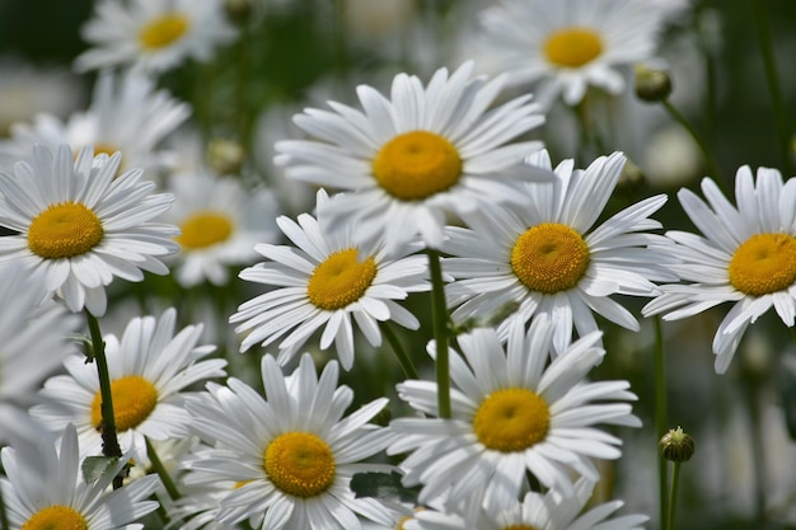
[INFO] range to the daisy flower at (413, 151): 0.410 meters
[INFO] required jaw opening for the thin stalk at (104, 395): 0.003 meters
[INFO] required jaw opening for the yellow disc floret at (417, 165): 0.019 meters
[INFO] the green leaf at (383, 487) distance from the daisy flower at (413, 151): 0.073 meters
